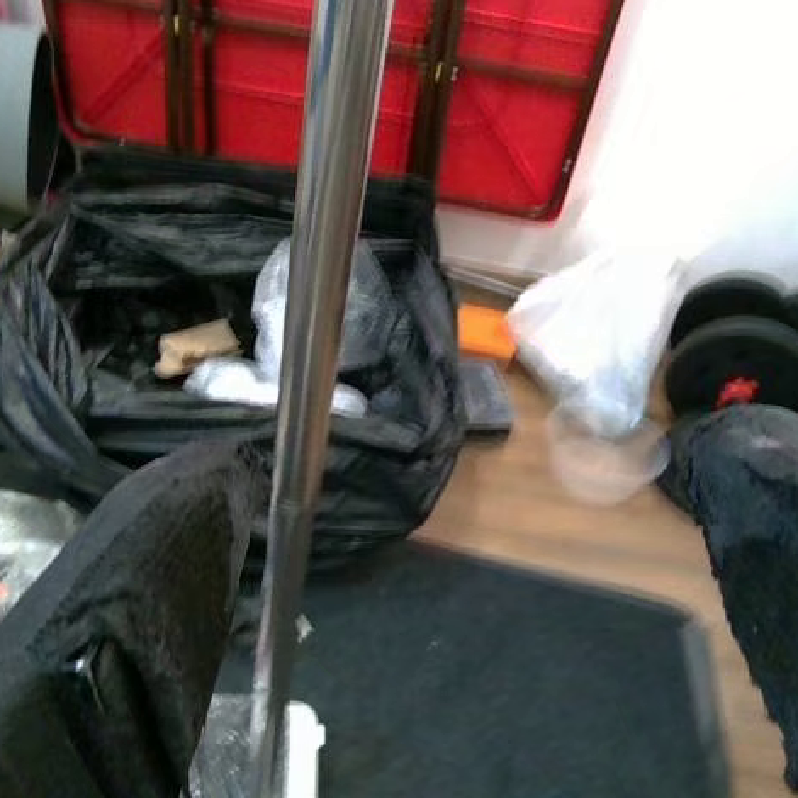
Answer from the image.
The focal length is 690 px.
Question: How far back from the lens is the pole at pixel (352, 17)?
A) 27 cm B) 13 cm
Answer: B

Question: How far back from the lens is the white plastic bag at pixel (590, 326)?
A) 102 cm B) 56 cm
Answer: A

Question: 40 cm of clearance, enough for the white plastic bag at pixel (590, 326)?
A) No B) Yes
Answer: B

